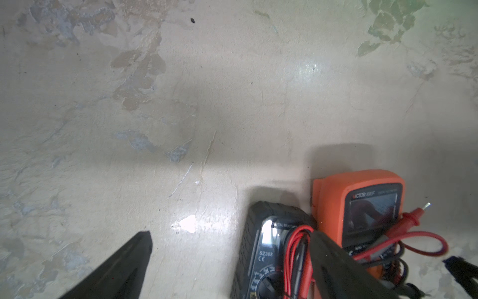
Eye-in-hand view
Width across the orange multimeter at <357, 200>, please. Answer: 3.2 inches
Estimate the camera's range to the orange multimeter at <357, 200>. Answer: 5.9 inches
